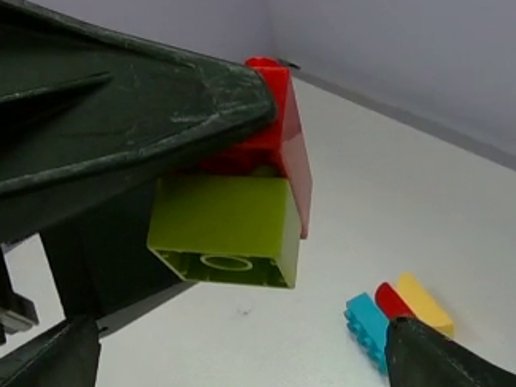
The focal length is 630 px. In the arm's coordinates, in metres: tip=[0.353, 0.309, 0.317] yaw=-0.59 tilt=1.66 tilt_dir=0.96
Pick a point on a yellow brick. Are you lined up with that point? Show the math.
Yellow brick: pixel (427, 303)
Going straight down, the gripper lands: below the image
Gap right in the image ≈ 0.079 m
Gap up in the image ≈ 0.222 m
Image right, in the arm's axes = (cos(yaw), sin(yaw)) = (cos(-0.59), sin(-0.59)) = (0.831, -0.556)
Image up, in the arm's axes = (-sin(yaw), cos(yaw)) = (0.556, 0.831)
Move = gap right × image right + gap up × image up = 0.079 × (0.831, -0.556) + 0.222 × (0.556, 0.831) = (0.189, 0.141) m
Target = tip + move = (0.353, 0.309) + (0.189, 0.141) = (0.542, 0.450) m
Distance to move = √(0.189² + 0.141²) = 0.236 m
Lined up (within 0.02 m)? 0.236 ≥ 0.02, so no
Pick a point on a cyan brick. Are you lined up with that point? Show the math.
Cyan brick: pixel (370, 324)
Going straight down, the gripper lands: below the image
Gap right in the image ≈ 0.033 m
Gap up in the image ≈ 0.211 m
Image right, in the arm's axes = (cos(yaw), sin(yaw)) = (cos(-0.59), sin(-0.59)) = (0.831, -0.556)
Image up, in the arm's axes = (-sin(yaw), cos(yaw)) = (0.556, 0.831)
Move = gap right × image right + gap up × image up = 0.033 × (0.831, -0.556) + 0.211 × (0.556, 0.831) = (0.145, 0.157) m
Target = tip + move = (0.353, 0.309) + (0.145, 0.157) = (0.498, 0.466) m
Distance to move = √(0.145² + 0.157²) = 0.214 m
Lined up (within 0.02 m)? 0.214 ≥ 0.02, so no
